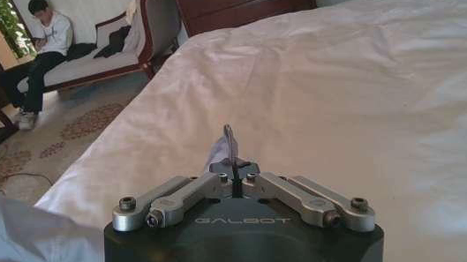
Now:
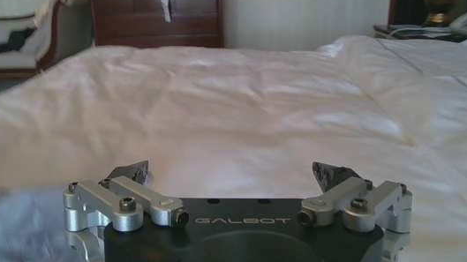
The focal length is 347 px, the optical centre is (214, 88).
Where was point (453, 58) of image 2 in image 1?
out of view
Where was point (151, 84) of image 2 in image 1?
[262, 68]
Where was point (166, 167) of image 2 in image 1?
[318, 173]
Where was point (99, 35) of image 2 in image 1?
[186, 18]
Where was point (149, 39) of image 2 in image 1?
[235, 9]
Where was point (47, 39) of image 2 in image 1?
[141, 34]
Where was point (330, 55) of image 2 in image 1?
out of view
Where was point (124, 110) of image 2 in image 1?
[246, 107]
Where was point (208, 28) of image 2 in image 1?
out of view
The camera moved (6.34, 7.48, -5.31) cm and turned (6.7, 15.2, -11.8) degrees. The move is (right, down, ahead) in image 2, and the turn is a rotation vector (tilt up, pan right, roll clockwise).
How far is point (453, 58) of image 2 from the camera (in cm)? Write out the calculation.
Same point in image 1: out of view, so can't triangulate
Depth ≈ 105.0 cm
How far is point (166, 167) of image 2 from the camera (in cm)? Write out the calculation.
Same point in image 1: (318, 173)
Lens distortion: small
Corrected for the turn = (318, 173) rotated by (-6.7, -15.2, 11.8) degrees = (202, 224)
Parallax in y = 224 - 167 = 57 px
Pixels from centre = 224 - 88 = 136 px
Depth = (focal length × move down - pixels from centre × move ahead) / parallax = (347 × 7.48 - 136 × (-5.31)) / 57 = (2595.56 - (-722.16)) / 57 = 3317.72 / 57 = 58.2 cm
